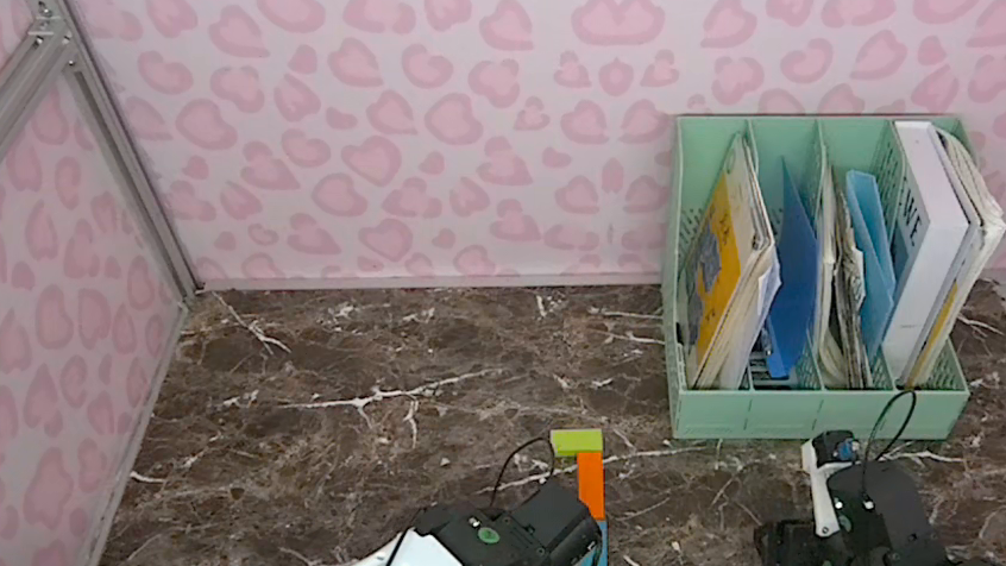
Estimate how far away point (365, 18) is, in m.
0.986
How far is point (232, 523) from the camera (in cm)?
100.2
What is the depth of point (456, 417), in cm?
109.6
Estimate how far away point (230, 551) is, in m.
0.984
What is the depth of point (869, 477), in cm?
69.7
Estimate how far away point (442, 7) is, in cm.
97.8
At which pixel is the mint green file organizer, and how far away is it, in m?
(818, 278), 0.958 m
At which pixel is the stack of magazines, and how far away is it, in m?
(841, 350), 1.028 m
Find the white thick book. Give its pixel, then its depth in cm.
(943, 277), 96.7 cm
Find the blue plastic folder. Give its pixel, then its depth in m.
(788, 350), 1.144 m
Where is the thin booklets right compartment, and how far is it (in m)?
(953, 312), 0.992 m
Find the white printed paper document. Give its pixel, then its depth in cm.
(729, 307), 97.8 cm
